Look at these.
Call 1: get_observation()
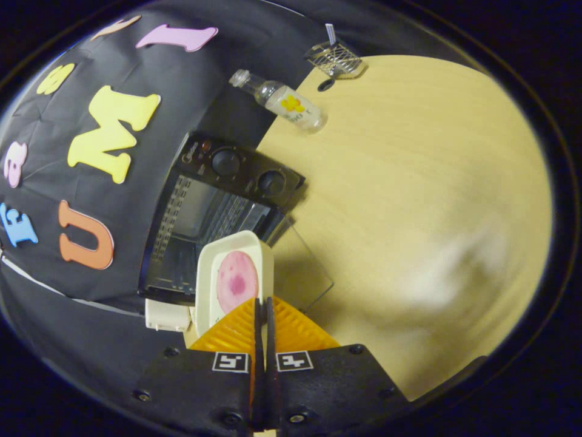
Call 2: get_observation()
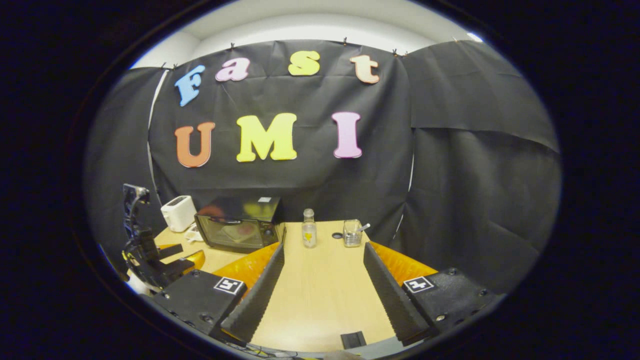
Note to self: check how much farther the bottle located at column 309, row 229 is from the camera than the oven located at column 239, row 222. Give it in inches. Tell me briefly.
4.1 inches farther.

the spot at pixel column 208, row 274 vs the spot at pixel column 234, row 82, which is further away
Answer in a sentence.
The spot at pixel column 234, row 82 is further.

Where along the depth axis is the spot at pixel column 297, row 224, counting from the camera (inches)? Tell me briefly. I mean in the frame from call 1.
12.2 inches or so.

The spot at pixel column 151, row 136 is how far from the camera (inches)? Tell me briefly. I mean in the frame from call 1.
17.5 inches or so.

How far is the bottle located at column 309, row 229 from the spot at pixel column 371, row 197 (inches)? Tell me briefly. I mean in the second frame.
21.9 inches

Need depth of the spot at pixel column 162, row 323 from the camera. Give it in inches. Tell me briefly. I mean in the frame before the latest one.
17.6 inches.

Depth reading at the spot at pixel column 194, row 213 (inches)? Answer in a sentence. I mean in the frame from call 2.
It's roughly 30.6 inches from the lens.

